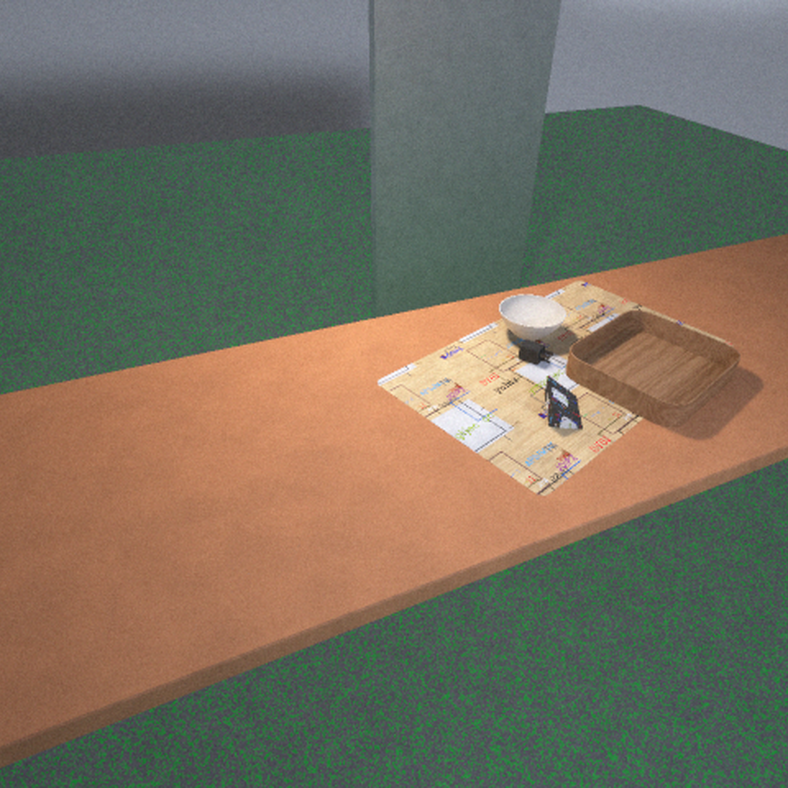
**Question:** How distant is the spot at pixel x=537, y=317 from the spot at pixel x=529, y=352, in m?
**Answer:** 0.124 metres

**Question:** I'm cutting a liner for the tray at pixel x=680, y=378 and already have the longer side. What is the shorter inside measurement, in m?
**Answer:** 0.191 metres

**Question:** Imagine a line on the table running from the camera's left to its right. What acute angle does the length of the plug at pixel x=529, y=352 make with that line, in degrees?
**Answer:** 36 deg

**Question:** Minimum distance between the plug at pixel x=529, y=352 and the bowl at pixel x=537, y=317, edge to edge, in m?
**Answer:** 0.013 metres

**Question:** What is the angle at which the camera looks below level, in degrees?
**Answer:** 37 deg

